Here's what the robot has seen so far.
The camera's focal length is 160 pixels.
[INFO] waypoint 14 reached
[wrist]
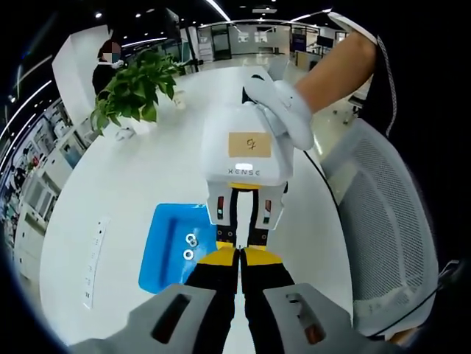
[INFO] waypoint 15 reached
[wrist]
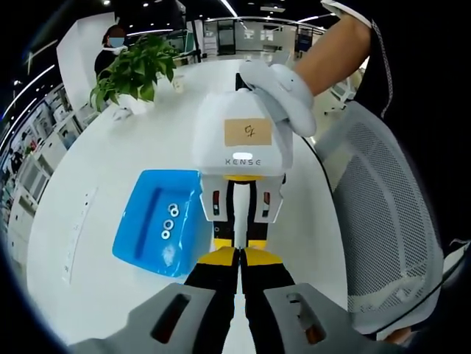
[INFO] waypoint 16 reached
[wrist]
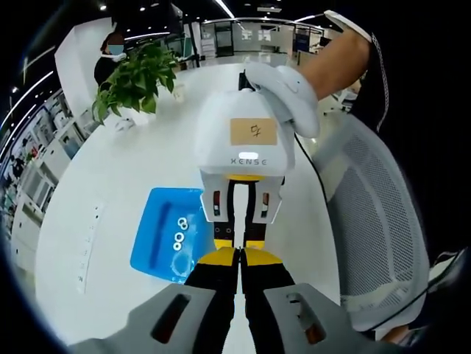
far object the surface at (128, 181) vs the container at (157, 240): surface at (128, 181)
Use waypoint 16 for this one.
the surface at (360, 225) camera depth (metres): 0.23
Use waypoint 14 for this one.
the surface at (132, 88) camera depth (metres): 0.35
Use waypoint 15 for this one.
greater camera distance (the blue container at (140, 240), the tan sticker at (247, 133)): blue container
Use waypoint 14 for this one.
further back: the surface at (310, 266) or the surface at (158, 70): surface at (158, 70)
